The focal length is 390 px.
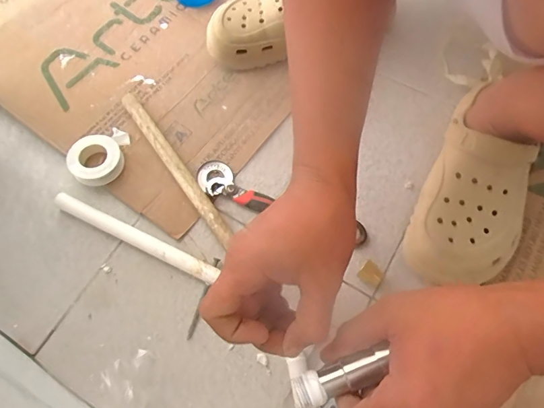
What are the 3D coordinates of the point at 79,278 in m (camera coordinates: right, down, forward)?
(-0.233, 0.090, 0.479)

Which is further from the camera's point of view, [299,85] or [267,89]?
[267,89]

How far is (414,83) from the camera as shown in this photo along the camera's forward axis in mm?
589

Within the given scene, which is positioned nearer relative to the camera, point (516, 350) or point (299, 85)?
point (516, 350)

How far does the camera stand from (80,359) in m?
0.44

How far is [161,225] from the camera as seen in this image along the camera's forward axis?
19.57 inches

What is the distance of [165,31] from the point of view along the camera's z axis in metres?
0.61

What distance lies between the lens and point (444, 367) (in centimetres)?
22.4

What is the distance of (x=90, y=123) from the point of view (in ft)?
1.81

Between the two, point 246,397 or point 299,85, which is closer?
point 299,85

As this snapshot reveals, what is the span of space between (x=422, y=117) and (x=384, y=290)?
0.849 feet

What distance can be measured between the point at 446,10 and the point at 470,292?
52.0 cm

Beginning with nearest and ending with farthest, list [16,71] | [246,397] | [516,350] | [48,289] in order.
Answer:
[516,350], [246,397], [48,289], [16,71]

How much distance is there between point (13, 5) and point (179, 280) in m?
0.53

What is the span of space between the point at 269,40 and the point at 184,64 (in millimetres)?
139

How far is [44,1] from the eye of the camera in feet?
2.03

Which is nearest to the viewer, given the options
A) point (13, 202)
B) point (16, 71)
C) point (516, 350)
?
point (516, 350)

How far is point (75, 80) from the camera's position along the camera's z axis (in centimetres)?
58.1

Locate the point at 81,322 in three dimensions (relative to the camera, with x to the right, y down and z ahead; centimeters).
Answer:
(-22.2, 13.8, 46.0)

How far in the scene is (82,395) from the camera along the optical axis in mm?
427

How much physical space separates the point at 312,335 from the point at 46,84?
1.819 feet

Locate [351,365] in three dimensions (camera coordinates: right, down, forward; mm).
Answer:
(55, 112, 273)

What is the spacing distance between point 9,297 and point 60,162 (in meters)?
0.18
